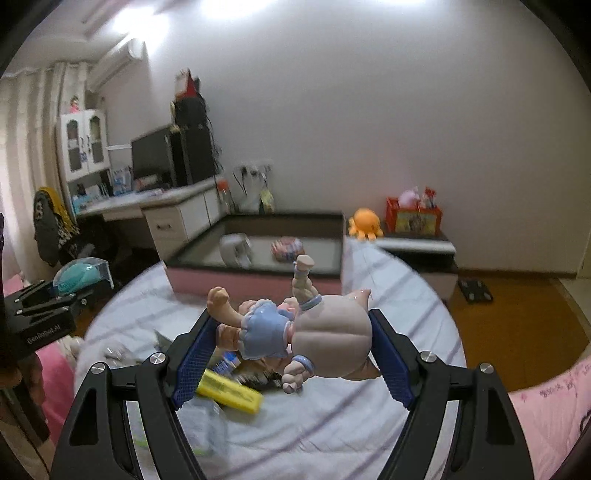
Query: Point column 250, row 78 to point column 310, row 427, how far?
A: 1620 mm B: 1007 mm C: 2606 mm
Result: A
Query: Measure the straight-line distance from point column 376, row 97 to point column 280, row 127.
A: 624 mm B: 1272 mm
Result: A
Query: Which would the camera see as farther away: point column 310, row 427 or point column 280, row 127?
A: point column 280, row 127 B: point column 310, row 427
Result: A
